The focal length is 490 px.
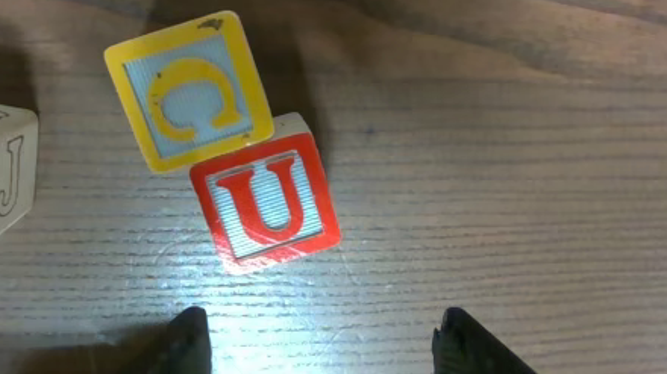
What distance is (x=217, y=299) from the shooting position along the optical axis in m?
0.154

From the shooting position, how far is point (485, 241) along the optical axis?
0.163 meters

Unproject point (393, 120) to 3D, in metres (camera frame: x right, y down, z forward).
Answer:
(0.018, -0.020, 0.146)

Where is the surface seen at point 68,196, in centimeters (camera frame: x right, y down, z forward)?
(-7.5, 0.3, 13.7)

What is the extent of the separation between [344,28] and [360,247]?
0.220 feet

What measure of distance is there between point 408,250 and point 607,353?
3.56 inches

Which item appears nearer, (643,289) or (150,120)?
(150,120)

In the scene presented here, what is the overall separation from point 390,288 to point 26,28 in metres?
0.129

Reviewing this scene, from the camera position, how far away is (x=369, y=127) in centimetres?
14.6

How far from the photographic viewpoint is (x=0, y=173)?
0.113 m

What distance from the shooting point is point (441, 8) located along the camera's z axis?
0.455ft

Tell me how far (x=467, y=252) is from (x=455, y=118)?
0.147 ft

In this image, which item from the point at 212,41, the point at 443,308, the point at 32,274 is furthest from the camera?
the point at 443,308

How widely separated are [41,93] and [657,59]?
18.2cm

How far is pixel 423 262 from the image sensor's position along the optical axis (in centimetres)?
16.2

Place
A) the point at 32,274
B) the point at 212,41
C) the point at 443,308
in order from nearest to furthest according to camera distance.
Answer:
the point at 212,41 → the point at 32,274 → the point at 443,308

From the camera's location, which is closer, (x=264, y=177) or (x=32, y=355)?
(x=264, y=177)

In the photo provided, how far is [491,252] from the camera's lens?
0.541 feet

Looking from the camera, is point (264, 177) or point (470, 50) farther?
point (470, 50)

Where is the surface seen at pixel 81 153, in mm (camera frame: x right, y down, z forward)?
(-70, -9, 135)

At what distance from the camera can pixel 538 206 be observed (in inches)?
6.41

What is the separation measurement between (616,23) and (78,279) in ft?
0.588

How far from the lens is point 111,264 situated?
0.477 ft
